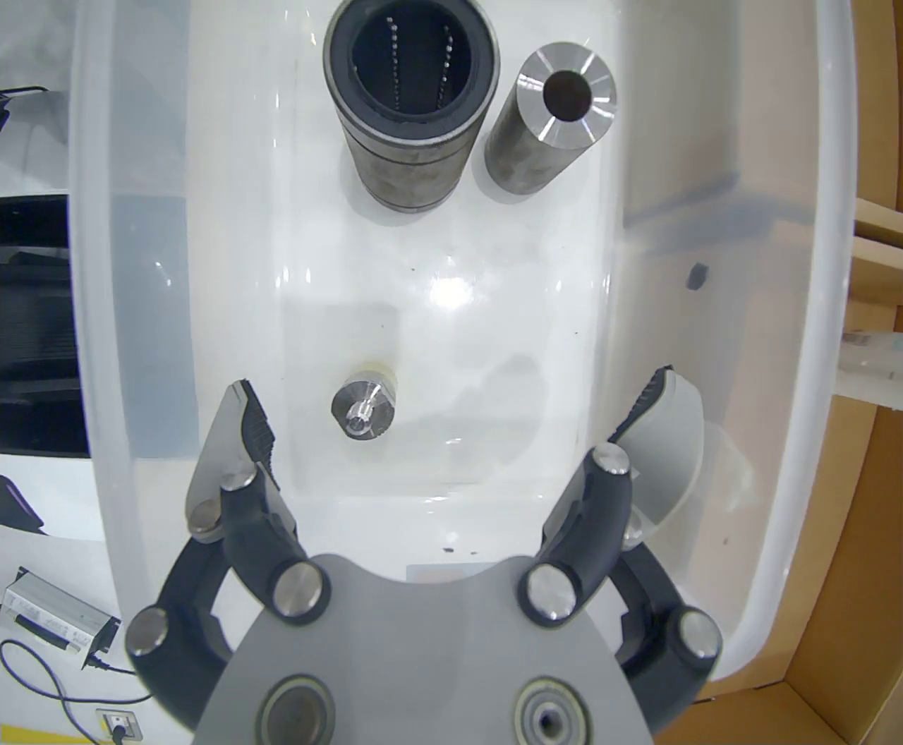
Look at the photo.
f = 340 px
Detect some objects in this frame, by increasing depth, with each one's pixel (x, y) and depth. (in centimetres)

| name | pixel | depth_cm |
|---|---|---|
| hollow metal cylinder | [561, 101] | 12.0 |
| hollow metal cylinder | [412, 85] | 12.6 |
| small metal cylinder | [363, 407] | 12.9 |
| translucent plastic bin | [429, 385] | 18.0 |

